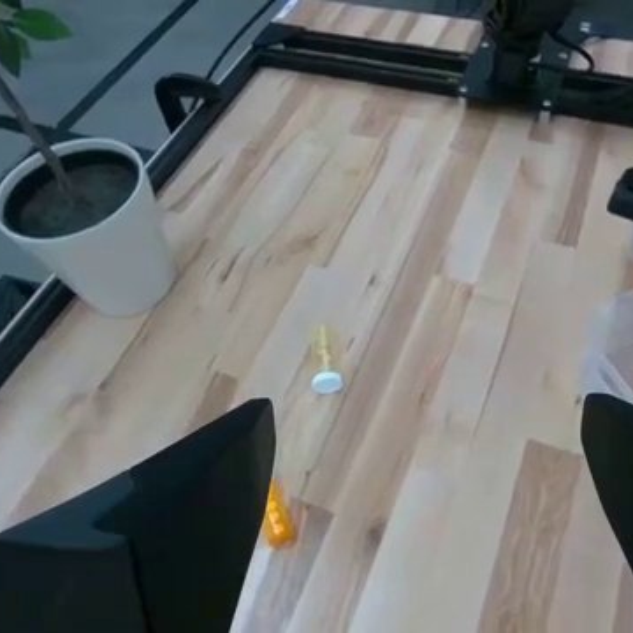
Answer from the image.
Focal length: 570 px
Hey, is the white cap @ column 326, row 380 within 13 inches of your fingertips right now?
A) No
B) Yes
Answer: A
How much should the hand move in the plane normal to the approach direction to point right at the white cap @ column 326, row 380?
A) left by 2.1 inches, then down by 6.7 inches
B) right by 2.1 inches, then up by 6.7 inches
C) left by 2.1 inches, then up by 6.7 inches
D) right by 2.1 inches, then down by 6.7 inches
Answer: A
